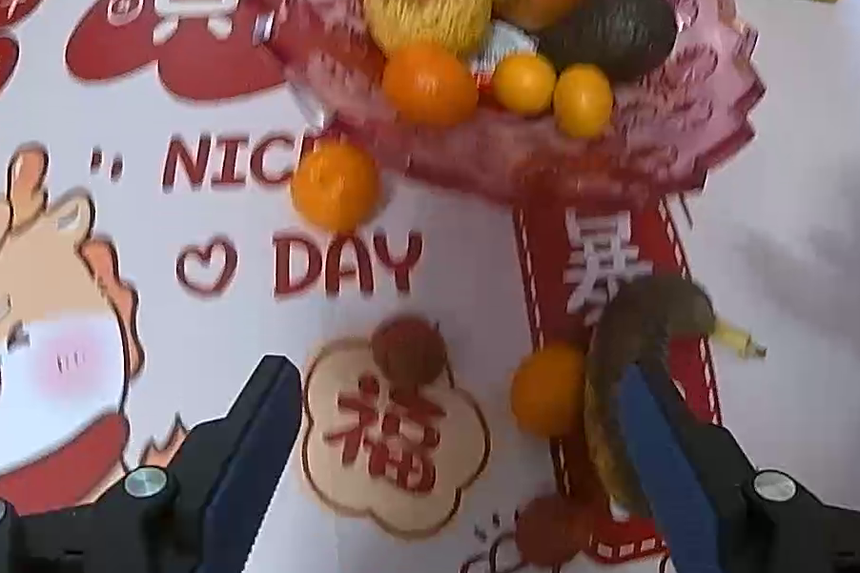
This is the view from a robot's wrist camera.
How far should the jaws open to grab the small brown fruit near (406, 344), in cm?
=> About 2.9 centimetres across.
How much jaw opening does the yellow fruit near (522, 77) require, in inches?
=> Maybe 1.3 inches.
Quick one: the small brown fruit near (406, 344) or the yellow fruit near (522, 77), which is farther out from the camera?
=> The yellow fruit sits farther back.
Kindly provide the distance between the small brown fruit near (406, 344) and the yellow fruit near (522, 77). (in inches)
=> That's roughly 6.0 inches.
